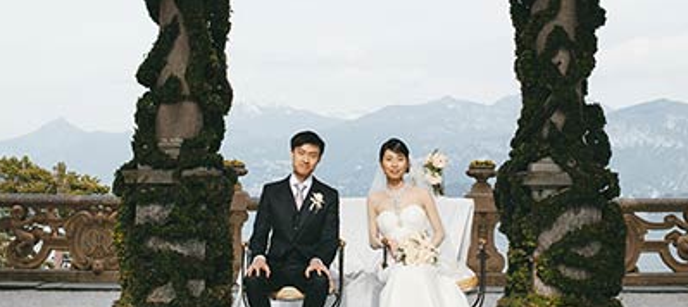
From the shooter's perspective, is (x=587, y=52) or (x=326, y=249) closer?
(x=326, y=249)

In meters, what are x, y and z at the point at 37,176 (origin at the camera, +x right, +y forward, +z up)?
(-9.39, 21.47, -0.71)

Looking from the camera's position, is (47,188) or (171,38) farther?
(47,188)

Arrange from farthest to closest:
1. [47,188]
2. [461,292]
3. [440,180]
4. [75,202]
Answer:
[47,188] → [75,202] → [440,180] → [461,292]

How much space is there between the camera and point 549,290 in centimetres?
675

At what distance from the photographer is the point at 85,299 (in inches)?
381

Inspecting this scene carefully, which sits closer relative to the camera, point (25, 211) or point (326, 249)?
point (326, 249)

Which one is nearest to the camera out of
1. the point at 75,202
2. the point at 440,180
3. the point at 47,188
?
the point at 440,180

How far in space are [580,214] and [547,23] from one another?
1955mm

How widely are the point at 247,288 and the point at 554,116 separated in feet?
12.1

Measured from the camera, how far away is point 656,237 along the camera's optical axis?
421 inches

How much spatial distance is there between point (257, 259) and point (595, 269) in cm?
346

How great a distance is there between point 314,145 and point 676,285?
315 inches

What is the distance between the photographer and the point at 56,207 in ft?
37.5

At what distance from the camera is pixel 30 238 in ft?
37.1

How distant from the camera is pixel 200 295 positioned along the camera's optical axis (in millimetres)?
6844

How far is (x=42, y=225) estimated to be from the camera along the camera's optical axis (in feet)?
37.3

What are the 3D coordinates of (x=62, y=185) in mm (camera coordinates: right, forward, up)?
(-8422, 21011, -957)

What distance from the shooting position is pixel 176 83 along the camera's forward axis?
697cm

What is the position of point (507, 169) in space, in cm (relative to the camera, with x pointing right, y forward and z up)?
(171, 717, -17)

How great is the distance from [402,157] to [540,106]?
7.87 ft

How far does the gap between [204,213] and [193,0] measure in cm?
215

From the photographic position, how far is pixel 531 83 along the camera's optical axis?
7014mm
